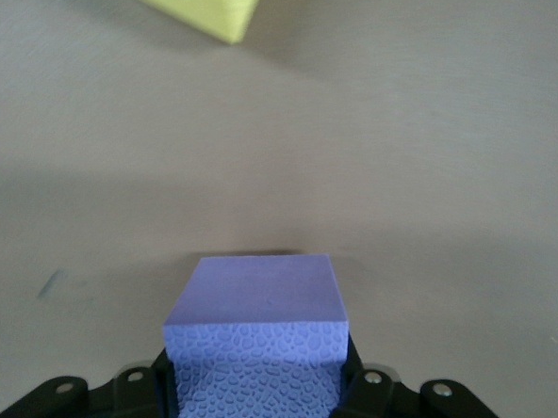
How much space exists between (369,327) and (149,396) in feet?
0.44

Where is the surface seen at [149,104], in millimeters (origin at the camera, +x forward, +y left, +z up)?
(176, 62, 50)

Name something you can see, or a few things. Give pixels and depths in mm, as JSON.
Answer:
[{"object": "purple block", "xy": [256, 309], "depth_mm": 129}]

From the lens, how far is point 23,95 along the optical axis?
0.17m

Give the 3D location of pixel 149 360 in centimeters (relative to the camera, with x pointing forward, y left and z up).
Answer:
(19.8, 7.1, -8.3)

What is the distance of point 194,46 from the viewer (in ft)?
0.57

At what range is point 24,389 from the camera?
0.20 m

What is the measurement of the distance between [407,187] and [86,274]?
0.567 feet

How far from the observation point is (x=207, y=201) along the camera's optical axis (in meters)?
0.19

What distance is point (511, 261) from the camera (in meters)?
0.20

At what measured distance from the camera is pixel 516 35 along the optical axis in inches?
7.02

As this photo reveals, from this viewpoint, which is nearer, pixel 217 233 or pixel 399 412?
pixel 399 412

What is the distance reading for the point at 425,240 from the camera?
0.20m

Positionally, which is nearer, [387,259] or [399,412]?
[399,412]

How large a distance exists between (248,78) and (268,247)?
8.4cm

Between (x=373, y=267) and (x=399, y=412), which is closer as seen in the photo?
(x=399, y=412)

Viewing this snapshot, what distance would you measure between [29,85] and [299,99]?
12.6cm

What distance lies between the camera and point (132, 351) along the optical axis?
198mm
